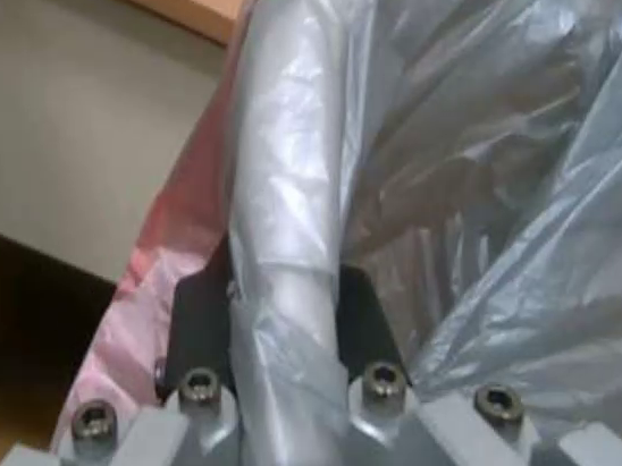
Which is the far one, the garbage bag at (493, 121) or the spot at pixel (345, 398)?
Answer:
The garbage bag at (493, 121).
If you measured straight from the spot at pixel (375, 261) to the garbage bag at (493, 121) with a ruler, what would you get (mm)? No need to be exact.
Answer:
47 mm.
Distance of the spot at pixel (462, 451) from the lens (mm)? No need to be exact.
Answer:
86 mm.
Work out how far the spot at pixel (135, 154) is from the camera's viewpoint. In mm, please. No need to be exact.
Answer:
368 mm.
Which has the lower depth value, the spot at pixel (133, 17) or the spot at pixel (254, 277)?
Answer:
The spot at pixel (254, 277).
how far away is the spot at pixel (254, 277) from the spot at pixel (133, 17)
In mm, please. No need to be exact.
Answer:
275 mm.
